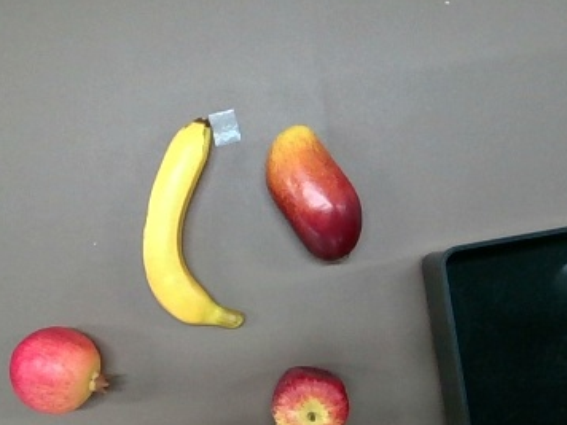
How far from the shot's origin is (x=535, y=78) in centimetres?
58.3

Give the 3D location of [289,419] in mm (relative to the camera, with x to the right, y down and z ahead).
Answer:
(5, 176, 510)

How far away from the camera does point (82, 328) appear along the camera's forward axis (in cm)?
57.2

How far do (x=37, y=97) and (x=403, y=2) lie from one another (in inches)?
13.53

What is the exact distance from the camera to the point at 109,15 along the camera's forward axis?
22.65 inches

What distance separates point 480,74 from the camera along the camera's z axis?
58.2 cm

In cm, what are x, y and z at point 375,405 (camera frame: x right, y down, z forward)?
(8.7, 18.4, 57.7)

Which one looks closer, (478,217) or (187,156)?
(187,156)

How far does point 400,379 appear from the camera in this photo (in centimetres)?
57.7

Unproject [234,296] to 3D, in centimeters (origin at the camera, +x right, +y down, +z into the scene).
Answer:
(-4.6, 8.0, 57.5)

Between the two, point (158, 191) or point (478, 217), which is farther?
point (478, 217)

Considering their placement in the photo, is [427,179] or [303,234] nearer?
[303,234]

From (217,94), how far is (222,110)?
0.01 meters

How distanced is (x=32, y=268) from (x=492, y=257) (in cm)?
43.1

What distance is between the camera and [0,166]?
1.875 feet

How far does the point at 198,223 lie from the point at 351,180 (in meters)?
0.15

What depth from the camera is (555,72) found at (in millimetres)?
583

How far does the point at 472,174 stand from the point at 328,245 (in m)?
0.16

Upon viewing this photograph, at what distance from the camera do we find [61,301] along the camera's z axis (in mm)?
572

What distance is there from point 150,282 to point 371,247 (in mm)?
206

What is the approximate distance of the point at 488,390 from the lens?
0.58 metres
